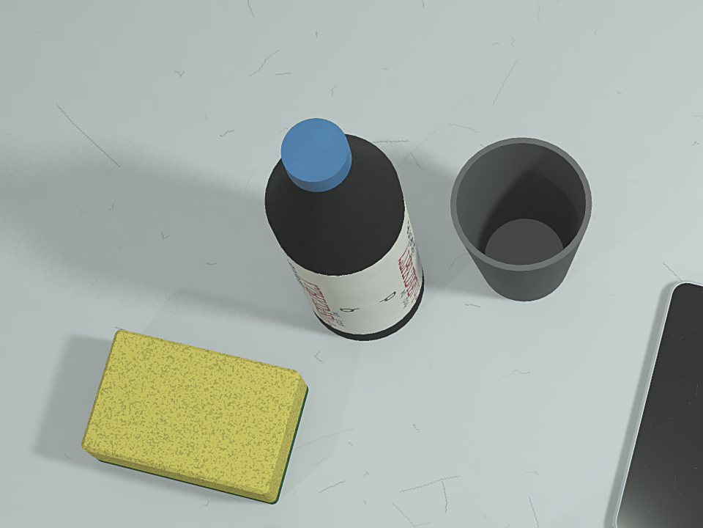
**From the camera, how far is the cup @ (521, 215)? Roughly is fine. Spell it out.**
Thirty-seven inches.

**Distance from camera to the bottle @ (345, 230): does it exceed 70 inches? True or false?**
False.

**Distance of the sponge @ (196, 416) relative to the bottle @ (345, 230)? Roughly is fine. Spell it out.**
Seven inches.

